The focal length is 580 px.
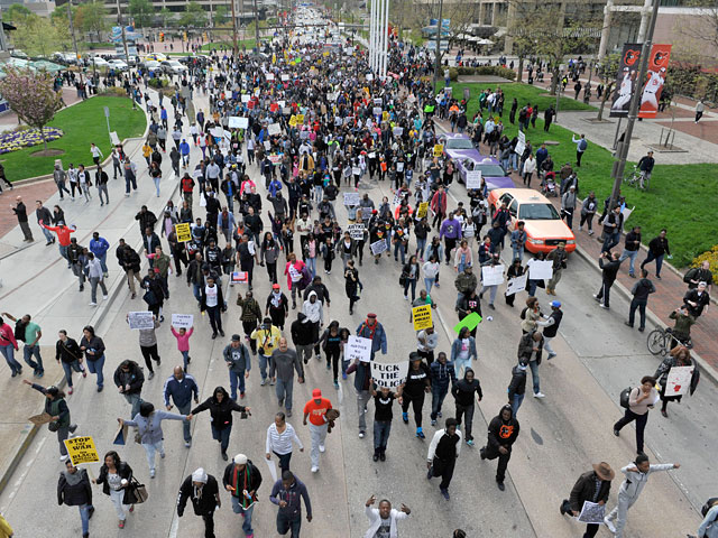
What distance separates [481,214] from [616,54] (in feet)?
86.0

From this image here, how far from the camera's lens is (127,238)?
1892 centimetres

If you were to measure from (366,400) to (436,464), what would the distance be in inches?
72.8

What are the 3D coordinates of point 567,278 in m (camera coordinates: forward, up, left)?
(16.41, -0.27, -5.93)

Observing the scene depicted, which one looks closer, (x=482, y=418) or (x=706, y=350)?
(x=482, y=418)

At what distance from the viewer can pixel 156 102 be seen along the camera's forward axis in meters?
47.3

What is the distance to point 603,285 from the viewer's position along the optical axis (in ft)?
48.4

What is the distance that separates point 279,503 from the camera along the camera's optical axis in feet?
23.0

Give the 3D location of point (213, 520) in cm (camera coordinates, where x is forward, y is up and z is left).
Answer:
(805, -352, 203)

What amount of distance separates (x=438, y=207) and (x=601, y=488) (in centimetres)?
1192

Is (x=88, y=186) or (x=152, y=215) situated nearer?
(x=152, y=215)

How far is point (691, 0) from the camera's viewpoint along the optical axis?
3009cm

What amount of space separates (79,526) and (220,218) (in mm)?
10095

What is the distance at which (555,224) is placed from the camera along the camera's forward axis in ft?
58.5

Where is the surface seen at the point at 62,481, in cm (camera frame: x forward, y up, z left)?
(751, -277, 387)

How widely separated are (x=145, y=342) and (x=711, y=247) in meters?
16.2

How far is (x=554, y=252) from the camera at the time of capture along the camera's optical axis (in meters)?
14.6

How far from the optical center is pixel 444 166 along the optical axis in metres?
22.8

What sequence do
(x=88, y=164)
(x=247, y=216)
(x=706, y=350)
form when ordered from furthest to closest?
(x=88, y=164), (x=247, y=216), (x=706, y=350)

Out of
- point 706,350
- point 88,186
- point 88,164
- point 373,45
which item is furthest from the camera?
point 373,45

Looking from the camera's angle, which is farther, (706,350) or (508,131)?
(508,131)

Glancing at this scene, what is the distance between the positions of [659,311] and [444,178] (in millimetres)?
9868

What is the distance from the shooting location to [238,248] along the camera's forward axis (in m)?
14.4
